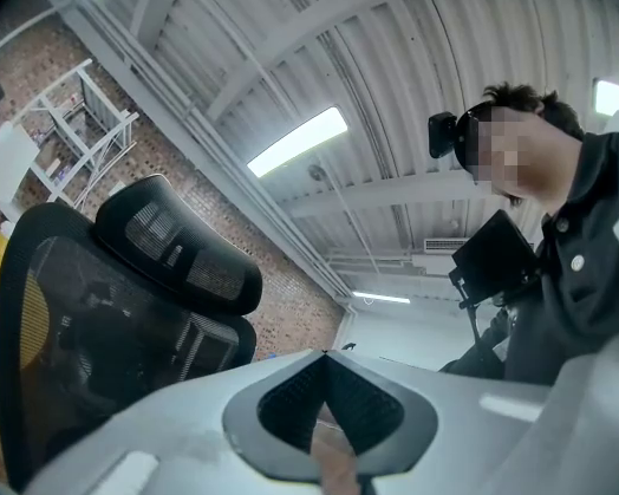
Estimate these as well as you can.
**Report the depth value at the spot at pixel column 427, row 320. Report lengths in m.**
3.29 m

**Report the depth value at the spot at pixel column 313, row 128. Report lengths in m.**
1.20 m

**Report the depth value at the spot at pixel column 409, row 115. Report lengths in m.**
1.25 m

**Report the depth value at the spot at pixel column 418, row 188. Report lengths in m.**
1.59 m

